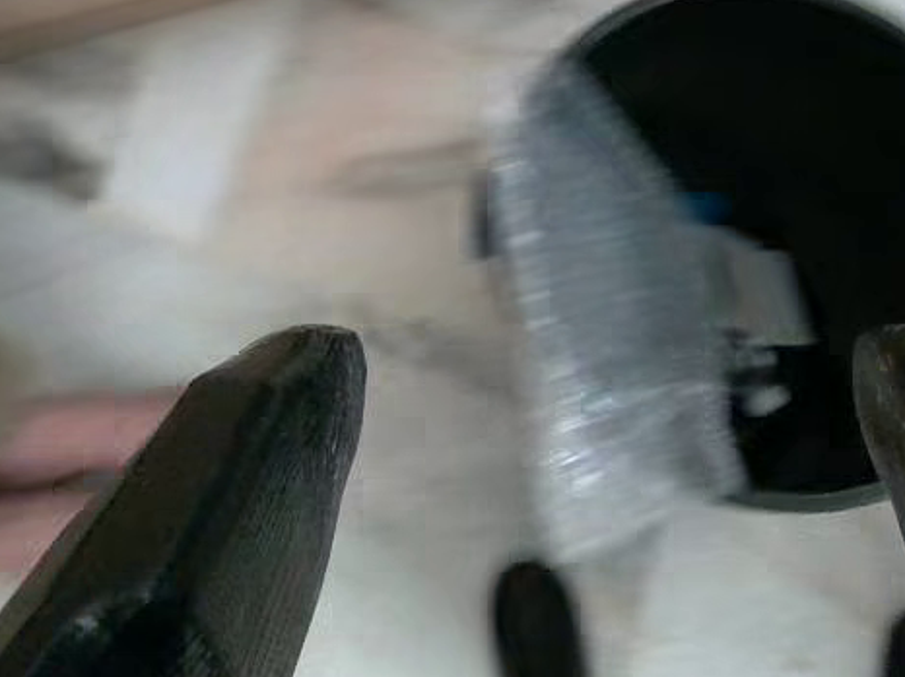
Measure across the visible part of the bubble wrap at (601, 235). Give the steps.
Real size ≈ 23.2 cm
Edge pixels: (578, 70), (643, 529)
Size in the image = √((643 - 578)² + (529 - 70)²) = 464 px
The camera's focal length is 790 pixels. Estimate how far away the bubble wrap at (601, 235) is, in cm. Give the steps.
Depth = focal length · real size / size in the image = 790 · 23.2 / 464 = 39.5 cm
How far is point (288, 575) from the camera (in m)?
0.076
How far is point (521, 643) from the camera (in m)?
0.576
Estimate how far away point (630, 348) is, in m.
0.365
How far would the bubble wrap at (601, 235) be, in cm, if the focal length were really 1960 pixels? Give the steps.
Depth = focal length · real size / size in the image = 1960 · 23.2 / 464 = 98.0 cm
